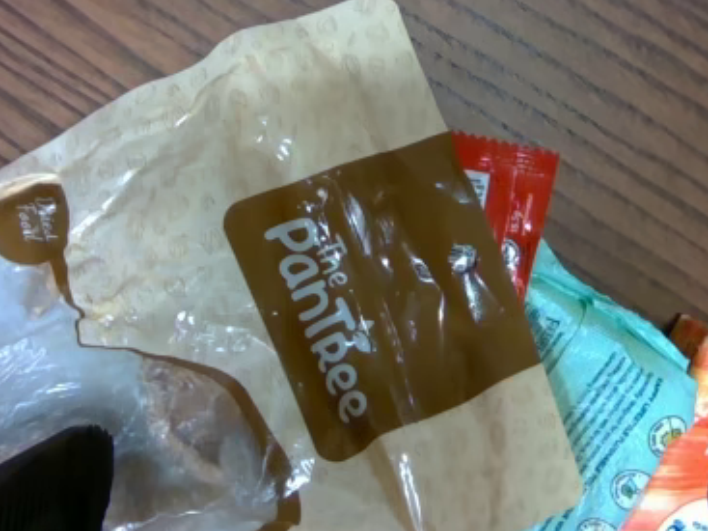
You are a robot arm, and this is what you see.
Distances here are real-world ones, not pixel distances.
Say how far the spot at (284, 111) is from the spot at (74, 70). 0.066 metres
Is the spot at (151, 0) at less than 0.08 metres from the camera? No
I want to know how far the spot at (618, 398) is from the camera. 0.172 metres
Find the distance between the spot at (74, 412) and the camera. 0.177 metres
